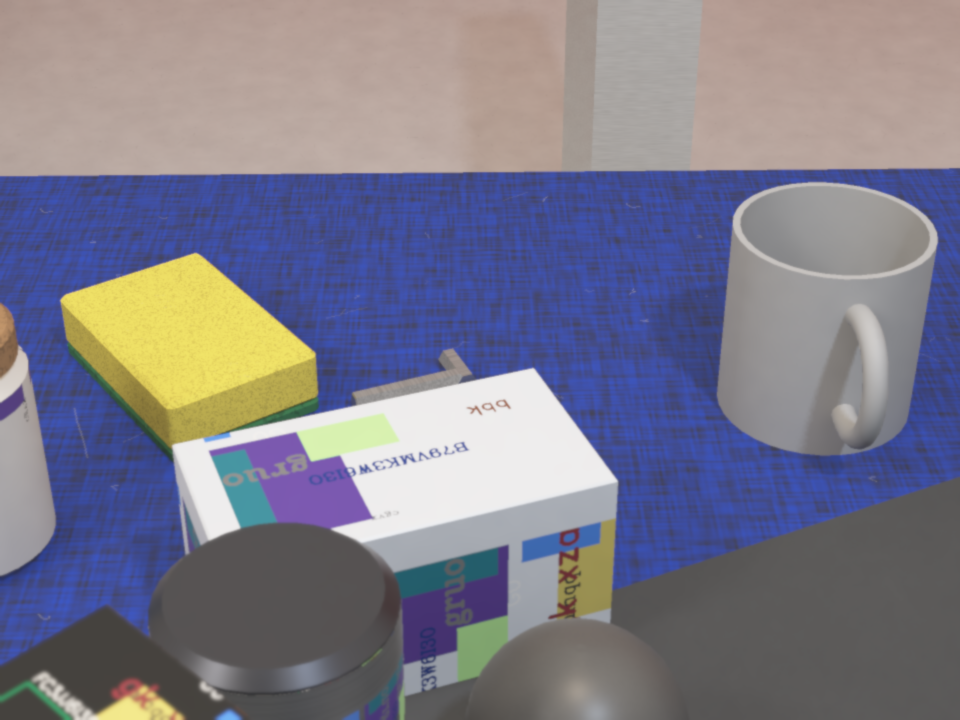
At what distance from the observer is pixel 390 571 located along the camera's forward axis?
0.448m

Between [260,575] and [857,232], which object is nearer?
[260,575]

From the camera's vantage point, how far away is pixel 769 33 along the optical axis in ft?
10.009

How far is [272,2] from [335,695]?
288.9cm

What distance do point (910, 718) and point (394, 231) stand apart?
1.300ft

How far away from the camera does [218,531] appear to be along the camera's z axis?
0.535 meters

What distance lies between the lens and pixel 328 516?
54.2cm

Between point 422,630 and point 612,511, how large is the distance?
0.247 feet

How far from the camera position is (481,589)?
562mm

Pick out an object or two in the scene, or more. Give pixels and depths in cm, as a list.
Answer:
- hex key (419, 383): 72.8 cm
- sponge (189, 353): 70.7 cm

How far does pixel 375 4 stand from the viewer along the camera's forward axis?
10.408ft

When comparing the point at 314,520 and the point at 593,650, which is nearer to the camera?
the point at 593,650

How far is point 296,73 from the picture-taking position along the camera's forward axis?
2899mm

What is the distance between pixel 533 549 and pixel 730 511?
5.24 inches

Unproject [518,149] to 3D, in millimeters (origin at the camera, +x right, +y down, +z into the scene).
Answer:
(61, -333, 2648)

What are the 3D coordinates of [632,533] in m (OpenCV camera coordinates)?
(0.060, 0.068, 0.654)

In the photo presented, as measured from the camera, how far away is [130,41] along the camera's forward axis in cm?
302.0

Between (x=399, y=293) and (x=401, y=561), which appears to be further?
(x=399, y=293)
